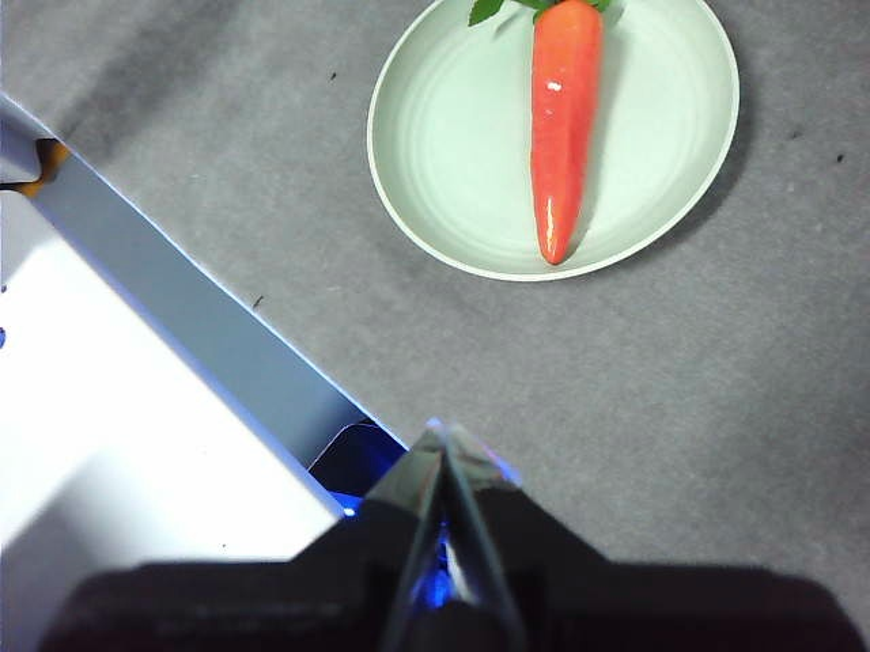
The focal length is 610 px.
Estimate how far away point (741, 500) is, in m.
0.284
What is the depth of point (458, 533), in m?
0.105
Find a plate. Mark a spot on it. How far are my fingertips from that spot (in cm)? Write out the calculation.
Where the fingertips would meet: pixel (445, 442), depth ≈ 13.4 cm
Plate: pixel (450, 151), depth ≈ 37.0 cm
Forward = object depth - fingertip depth = 37.0 - 13.4 = 23.6 cm
Right of the fingertips ≈ 0.3 cm
Down from the fingertips ≈ -13.0 cm
Straight-line distance = √(forward² + right² + down²) = √(23.6² + 0.3² + (-13.0)²) = 26.9 cm
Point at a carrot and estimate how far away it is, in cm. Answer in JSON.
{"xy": [563, 122], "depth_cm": 31.9}
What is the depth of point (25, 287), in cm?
42.4
